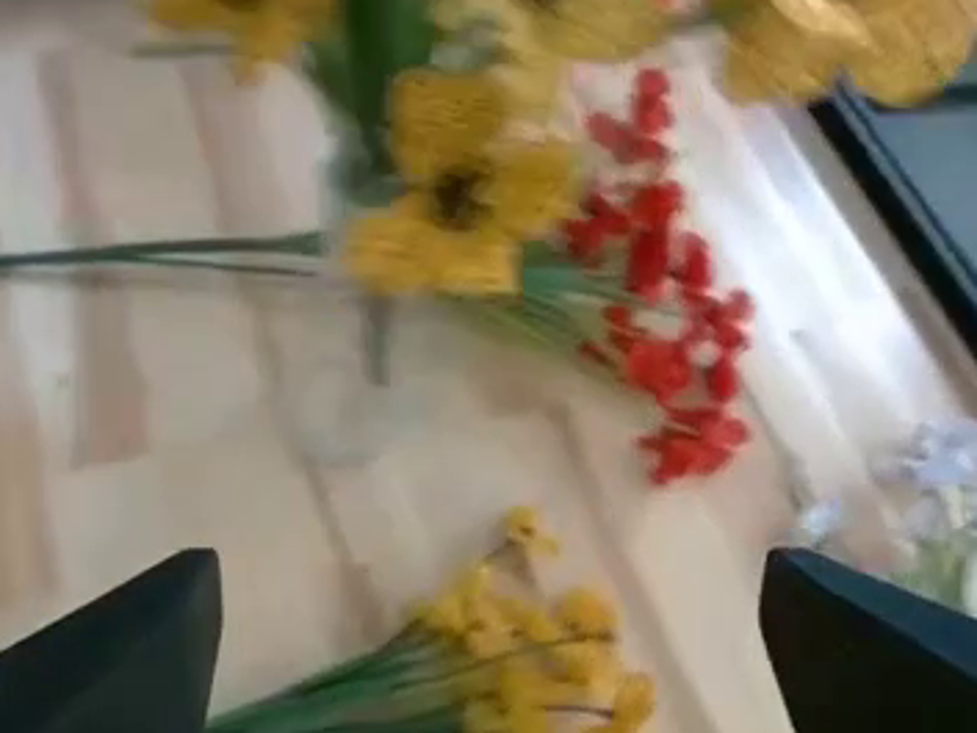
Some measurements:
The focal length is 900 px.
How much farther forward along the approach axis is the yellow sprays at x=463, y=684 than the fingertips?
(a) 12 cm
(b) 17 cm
(b) 17 cm

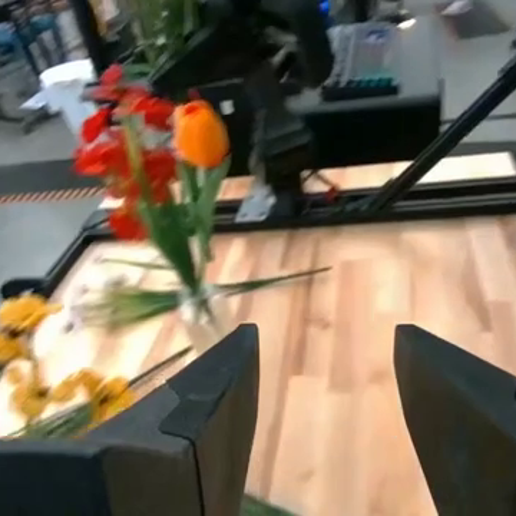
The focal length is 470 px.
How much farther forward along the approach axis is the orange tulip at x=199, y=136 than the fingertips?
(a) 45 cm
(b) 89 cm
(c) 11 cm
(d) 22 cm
(d) 22 cm

